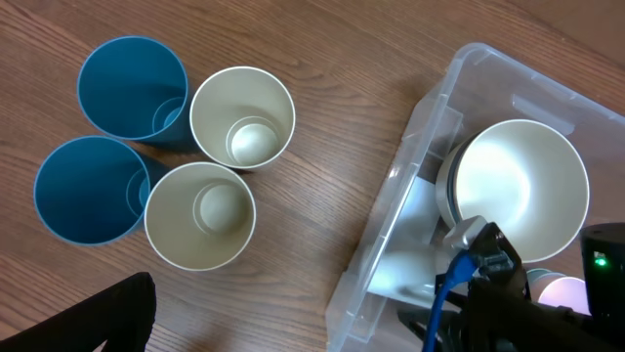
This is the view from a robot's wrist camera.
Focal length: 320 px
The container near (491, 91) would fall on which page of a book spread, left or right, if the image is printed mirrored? left
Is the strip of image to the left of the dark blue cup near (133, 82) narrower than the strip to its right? yes
